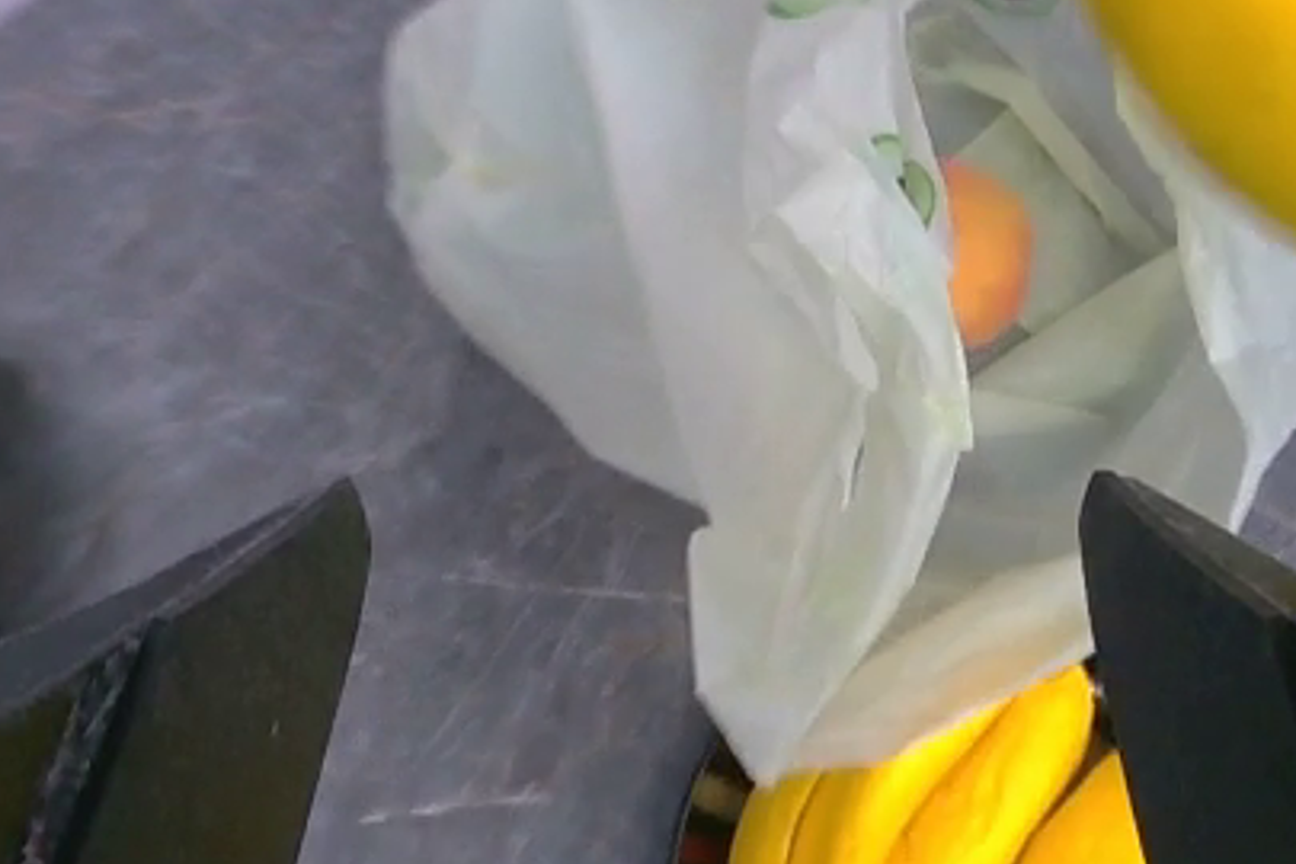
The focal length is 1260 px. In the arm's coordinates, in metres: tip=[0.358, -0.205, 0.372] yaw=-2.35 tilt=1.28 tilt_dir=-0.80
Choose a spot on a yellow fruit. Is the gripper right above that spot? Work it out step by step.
Yellow fruit: pixel (955, 856)
Going straight down, the gripper lands at: (688, 767)
Error right in the image: about 0.089 m
Error up in the image: about -0.033 m
Image right, in the arm's axes = (cos(yaw), sin(yaw)) = (cos(-2.35), sin(-2.35)) = (-0.703, -0.711)
Image up, in the arm's axes = (-sin(yaw), cos(yaw)) = (0.711, -0.703)
Move = error right * image right + error up * image up = 0.089 * (-0.703, -0.711) + (-0.033) * (0.711, -0.703) = (-0.086, -0.040) m
Goal = tip + move = (0.358, -0.205) + (-0.086, -0.040) = (0.272, -0.245) m
Length of the move = sqrt((-0.086)^2 + (-0.040)^2) = 0.095 m
Lined up (within 0.02 m)? 0.095 >= 0.02, so no
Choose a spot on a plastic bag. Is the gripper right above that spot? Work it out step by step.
Plastic bag: pixel (670, 129)
Going straight down, the gripper lands at: (688, 767)
Error right in the image: about -0.009 m
Error up in the image: about 0.185 m
Image right, in the arm's axes = (cos(yaw), sin(yaw)) = (cos(-2.35), sin(-2.35)) = (-0.703, -0.711)
Image up, in the arm's axes = (-sin(yaw), cos(yaw)) = (0.711, -0.703)
Move = error right * image right + error up * image up = -0.009 * (-0.703, -0.711) + 0.185 * (0.711, -0.703) = (0.138, -0.124) m
Goal = tip + move = (0.358, -0.205) + (0.138, -0.124) = (0.496, -0.329) m
Length of the move = sqrt(0.138^2 + (-0.124)^2) = 0.186 m
Lined up (within 0.02 m)? 0.186 >= 0.02, so no
